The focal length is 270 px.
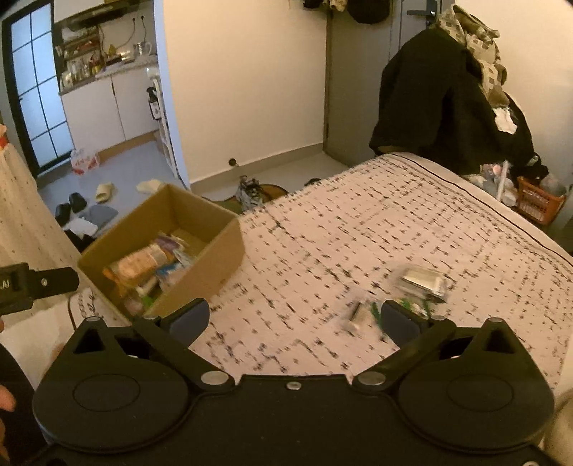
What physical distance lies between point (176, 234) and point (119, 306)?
0.161 m

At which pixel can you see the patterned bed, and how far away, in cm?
(358, 229), 44.9 cm

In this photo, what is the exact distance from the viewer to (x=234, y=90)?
3.833ft

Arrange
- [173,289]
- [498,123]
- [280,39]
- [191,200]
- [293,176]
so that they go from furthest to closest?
[293,176] > [280,39] > [498,123] > [191,200] > [173,289]

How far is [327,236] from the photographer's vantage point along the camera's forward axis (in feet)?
1.452

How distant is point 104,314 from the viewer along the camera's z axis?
1.038ft

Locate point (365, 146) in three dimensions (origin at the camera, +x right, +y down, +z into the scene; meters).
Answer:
(0.403, -0.507, 1.418)

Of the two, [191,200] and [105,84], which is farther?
[105,84]

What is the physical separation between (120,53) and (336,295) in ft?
9.279

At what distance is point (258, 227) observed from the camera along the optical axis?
45.8 centimetres

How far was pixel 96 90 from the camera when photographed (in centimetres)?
149.5

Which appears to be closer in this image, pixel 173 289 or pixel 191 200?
pixel 173 289

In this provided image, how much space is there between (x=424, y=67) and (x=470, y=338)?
2.268 ft

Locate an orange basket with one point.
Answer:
(537, 203)

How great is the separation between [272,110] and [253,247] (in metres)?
1.165

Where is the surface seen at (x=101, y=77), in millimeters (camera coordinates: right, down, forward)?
(-1572, -1297, 1463)

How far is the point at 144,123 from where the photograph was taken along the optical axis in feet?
6.374

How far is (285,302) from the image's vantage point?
0.349 meters

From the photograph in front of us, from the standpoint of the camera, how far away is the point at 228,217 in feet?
1.156
